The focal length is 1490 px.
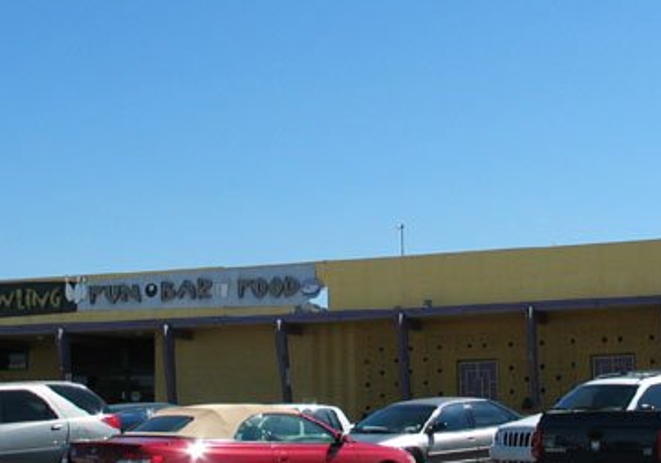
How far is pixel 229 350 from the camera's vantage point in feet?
149

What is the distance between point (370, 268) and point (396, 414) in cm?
2029

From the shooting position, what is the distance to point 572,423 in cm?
1430

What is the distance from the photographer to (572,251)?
40.0 meters

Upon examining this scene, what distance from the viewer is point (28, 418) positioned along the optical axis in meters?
21.0

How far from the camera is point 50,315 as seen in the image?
152ft

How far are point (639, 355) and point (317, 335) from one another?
9.57 metres

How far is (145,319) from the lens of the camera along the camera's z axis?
44610 mm

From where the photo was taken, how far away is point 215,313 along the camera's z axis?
4394 cm

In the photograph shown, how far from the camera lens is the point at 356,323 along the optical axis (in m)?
43.4

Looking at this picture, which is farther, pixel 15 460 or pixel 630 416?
pixel 15 460

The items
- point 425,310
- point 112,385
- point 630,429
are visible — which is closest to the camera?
point 630,429

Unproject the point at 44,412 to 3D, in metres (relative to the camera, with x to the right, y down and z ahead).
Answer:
(-4.02, 2.55, 21.18)

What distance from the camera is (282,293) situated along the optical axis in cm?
4295

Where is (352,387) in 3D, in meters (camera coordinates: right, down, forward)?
(0.65, 4.55, 43.58)

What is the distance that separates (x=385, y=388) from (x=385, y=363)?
744 mm

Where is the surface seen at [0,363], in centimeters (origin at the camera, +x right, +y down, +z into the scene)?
(-1096, 438, 5000)

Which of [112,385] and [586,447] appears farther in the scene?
[112,385]

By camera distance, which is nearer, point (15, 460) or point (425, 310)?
point (15, 460)

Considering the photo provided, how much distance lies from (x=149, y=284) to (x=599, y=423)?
31.6 m

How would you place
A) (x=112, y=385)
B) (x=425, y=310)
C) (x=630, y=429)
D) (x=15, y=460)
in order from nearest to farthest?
(x=630, y=429), (x=15, y=460), (x=425, y=310), (x=112, y=385)

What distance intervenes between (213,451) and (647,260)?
82.7ft

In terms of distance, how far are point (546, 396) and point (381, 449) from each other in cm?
2407
